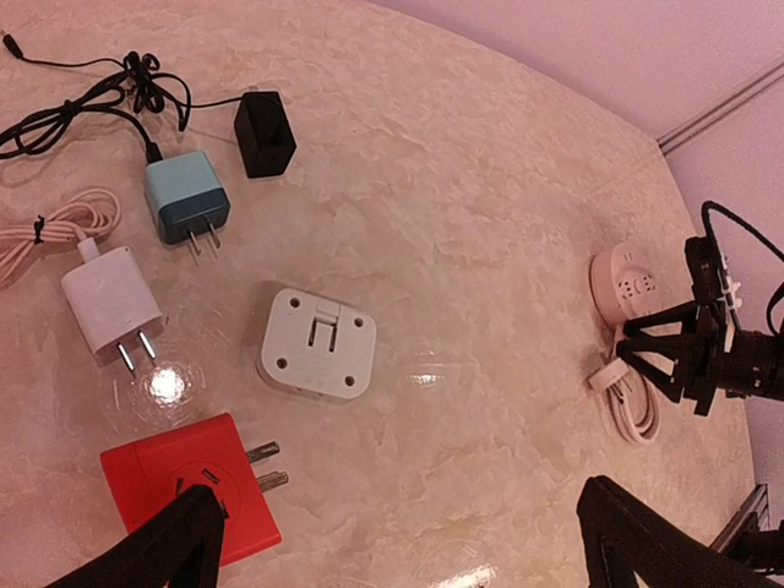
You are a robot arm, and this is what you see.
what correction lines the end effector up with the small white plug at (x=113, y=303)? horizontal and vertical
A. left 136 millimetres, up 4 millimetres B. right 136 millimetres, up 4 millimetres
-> A.
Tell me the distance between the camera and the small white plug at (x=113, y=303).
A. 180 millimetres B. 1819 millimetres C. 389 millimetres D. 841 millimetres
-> A.
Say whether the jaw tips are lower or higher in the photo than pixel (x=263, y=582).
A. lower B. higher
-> B.
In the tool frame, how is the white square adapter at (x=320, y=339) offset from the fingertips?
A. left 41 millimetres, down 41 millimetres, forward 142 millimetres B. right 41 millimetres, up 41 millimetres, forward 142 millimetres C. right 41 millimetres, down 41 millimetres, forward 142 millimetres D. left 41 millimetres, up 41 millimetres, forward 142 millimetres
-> A.
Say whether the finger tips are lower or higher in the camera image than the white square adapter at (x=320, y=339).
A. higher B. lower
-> B.
